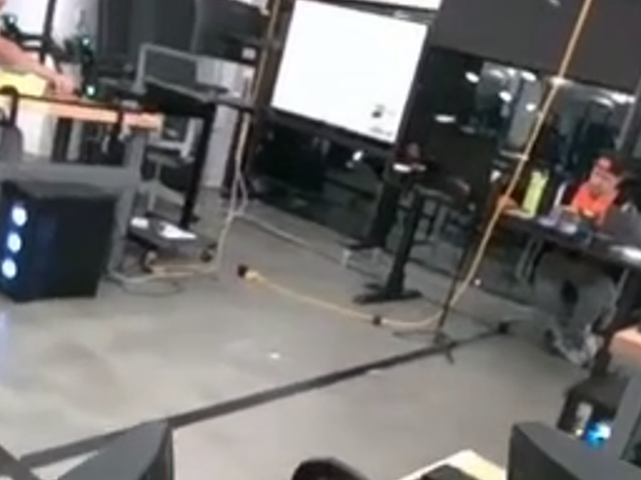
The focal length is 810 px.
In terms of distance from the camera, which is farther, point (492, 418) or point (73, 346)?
point (492, 418)

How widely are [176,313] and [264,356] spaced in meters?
0.485

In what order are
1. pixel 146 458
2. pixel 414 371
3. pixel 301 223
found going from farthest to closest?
pixel 301 223
pixel 414 371
pixel 146 458

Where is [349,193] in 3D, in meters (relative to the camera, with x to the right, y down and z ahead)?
(0.180, -0.297, 5.466)

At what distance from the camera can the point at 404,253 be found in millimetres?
4677

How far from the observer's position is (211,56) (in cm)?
386.8

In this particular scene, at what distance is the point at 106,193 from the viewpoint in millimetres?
3413

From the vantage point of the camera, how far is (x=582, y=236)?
12.072 ft

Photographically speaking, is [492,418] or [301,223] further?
[301,223]

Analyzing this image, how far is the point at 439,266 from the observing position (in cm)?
508.9

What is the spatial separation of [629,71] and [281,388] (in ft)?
9.249

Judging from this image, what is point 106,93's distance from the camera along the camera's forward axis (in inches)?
144.90

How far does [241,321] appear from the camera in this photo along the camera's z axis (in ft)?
11.910

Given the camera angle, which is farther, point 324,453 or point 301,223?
point 301,223

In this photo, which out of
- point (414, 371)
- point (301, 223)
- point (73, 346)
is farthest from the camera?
point (301, 223)

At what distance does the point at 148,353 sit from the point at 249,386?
40.2 cm

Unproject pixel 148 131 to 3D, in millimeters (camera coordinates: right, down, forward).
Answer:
(-783, -489, 3694)

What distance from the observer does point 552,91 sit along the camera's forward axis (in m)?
4.694

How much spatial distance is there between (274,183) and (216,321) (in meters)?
2.295

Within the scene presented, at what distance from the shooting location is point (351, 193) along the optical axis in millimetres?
5456

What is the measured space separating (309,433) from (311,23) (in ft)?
11.340

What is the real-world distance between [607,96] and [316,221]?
6.493ft

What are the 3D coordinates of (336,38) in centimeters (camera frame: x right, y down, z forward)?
(9.2, -129.0, 540.2)
